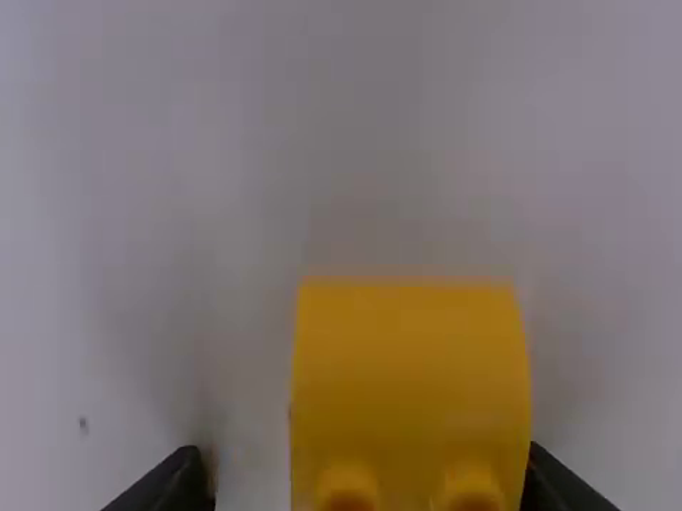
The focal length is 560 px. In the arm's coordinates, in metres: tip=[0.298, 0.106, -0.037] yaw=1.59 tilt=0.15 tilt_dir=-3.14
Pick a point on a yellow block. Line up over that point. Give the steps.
Yellow block: at (411, 366)
Where the gripper would land: (359, 476)
Error right in the image: about 0.008 m
Error up in the image: about 0.028 m
Image right, in the arm's axes = (cos(yaw), sin(yaw)) = (cos(1.59), sin(1.59)) = (-0.019, 1.000)
Image up, in the arm's axes = (-sin(yaw), cos(yaw)) = (-1.000, -0.019)
Move = error right * image right + error up * image up = 0.008 * (-0.019, 1.000) + 0.028 * (-1.000, -0.019) = (-0.028, 0.007) m
New position = tip + move = (0.298, 0.106) + (-0.028, 0.007) = (0.270, 0.113) m
Length of the move = sqrt((-0.028)^2 + 0.007^2) = 0.029 m
Lined up already (within 0.02 m)? 0.029 >= 0.02, so no
